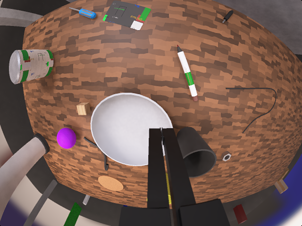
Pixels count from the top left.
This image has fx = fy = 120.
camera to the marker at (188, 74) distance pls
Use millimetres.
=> Depth: 197 millimetres.
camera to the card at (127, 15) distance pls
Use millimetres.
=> Looks like 168 millimetres.
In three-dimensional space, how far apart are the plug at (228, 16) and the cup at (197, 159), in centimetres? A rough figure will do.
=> I'd say 31 centimetres.
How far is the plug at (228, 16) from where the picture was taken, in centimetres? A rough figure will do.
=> The depth is 14 centimetres.
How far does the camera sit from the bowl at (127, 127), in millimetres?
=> It's about 252 millimetres away.
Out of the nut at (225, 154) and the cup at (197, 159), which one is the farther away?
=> The nut is further.
